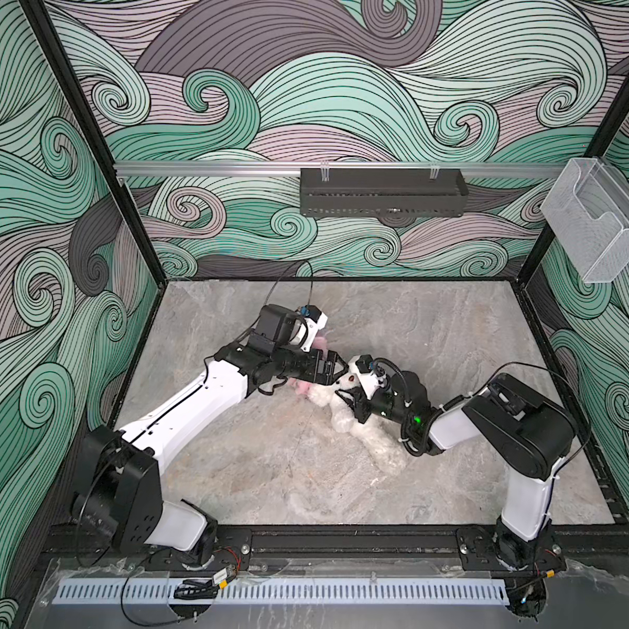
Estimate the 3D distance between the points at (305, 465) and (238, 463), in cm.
15.2
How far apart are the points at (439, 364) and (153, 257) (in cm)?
91.3
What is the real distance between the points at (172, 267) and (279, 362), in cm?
73.9
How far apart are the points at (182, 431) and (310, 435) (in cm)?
47.4
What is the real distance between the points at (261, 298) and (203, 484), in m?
0.548
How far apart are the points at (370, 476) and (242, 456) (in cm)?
29.2
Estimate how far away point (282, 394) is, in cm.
97.5
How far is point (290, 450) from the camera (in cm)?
88.2
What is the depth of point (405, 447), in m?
0.750
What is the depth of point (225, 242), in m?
1.165
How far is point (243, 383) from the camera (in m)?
0.572
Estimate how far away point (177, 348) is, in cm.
107.0
